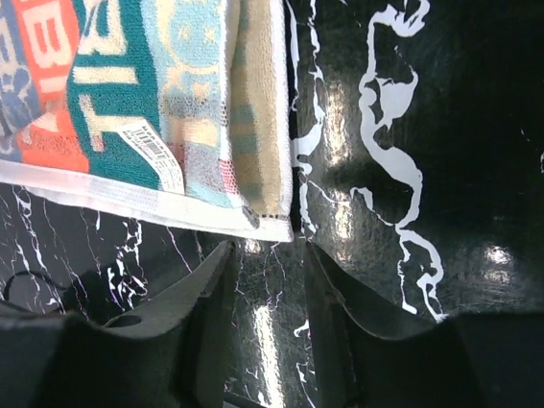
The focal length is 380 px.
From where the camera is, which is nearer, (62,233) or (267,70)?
(267,70)

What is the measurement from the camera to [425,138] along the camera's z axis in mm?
148

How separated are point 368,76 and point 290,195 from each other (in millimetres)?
66

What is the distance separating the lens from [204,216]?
0.651 feet

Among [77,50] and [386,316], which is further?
[77,50]

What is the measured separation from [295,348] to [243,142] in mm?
124

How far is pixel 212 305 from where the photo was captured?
95 millimetres

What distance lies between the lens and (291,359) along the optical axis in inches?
9.00

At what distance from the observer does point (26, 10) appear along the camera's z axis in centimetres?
23.1

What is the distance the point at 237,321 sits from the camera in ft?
0.794

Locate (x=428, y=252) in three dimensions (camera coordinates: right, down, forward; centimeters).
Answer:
(6.8, 2.1, 16.3)

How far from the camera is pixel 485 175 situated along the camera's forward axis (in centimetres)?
14.1

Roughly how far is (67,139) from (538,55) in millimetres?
242

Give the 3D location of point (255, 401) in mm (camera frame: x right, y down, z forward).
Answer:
(-11, 138, 261)

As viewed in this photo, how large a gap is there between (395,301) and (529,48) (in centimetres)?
11.6

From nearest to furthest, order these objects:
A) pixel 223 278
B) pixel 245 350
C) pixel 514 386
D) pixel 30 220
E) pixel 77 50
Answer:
pixel 514 386 → pixel 223 278 → pixel 77 50 → pixel 245 350 → pixel 30 220

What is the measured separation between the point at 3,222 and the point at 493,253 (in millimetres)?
420

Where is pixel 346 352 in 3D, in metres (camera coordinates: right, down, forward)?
(0.014, 0.027, 0.069)

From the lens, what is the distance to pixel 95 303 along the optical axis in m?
0.330

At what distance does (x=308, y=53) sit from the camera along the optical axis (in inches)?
6.29

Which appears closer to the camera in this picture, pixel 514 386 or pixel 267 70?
pixel 514 386

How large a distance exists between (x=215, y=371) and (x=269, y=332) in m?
0.133

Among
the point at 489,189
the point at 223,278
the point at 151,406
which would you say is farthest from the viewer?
the point at 489,189
